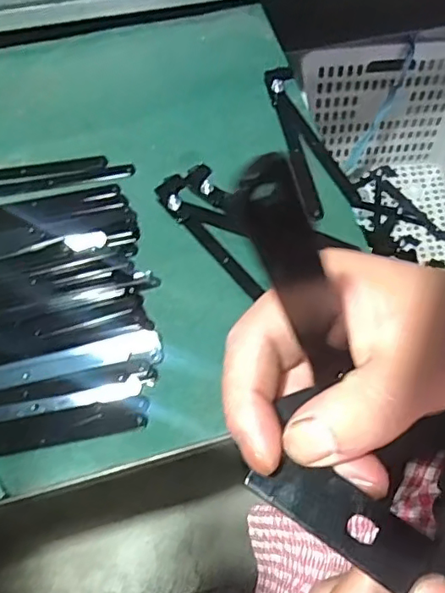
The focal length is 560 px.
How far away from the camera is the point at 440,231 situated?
1.262m

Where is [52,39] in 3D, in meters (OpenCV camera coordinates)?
(-0.215, -0.332, 0.783)

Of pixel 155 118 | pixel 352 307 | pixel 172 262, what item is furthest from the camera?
pixel 155 118

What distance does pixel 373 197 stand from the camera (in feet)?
4.310

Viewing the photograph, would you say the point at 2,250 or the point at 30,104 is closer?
the point at 2,250

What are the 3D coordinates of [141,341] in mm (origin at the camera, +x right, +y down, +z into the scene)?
(-80, 49, 597)

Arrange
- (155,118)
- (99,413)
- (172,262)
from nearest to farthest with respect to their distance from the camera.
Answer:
(99,413)
(172,262)
(155,118)

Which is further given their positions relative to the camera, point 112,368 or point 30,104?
point 30,104

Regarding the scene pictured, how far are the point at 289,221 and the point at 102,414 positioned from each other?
29.2 centimetres

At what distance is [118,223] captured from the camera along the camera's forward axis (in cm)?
66.5

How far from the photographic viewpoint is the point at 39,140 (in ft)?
2.402

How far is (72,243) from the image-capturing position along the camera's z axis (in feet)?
2.127

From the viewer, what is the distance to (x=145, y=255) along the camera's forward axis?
2.135ft

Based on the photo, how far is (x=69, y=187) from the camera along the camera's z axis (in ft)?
2.289

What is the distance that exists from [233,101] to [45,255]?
0.301 meters

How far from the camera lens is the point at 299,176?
658 mm

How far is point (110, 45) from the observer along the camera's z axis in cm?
78.2

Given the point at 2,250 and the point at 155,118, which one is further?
the point at 155,118

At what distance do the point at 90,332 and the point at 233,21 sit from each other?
465 millimetres

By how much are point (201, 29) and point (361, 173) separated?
0.680m

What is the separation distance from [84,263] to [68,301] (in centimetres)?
4.6

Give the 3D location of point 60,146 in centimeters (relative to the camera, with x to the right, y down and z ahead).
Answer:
(-19.1, -18.0, 72.3)

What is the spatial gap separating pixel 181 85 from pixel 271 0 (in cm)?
18.5
